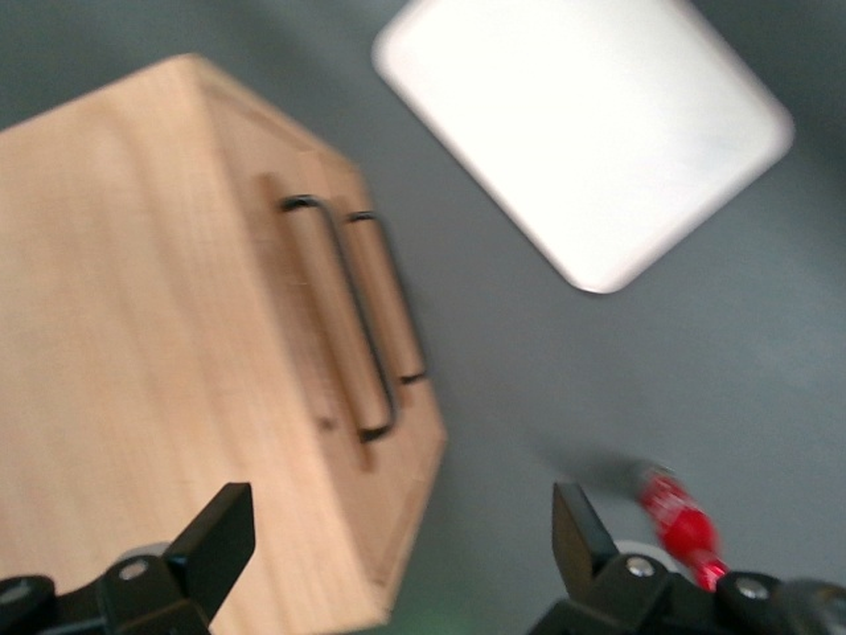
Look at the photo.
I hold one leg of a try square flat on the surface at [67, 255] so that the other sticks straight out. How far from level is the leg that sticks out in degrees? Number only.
88
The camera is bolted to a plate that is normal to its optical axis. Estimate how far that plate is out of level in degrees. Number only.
11
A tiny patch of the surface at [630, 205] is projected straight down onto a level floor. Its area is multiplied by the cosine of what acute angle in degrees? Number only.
1
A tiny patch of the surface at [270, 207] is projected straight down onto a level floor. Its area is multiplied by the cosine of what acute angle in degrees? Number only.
89
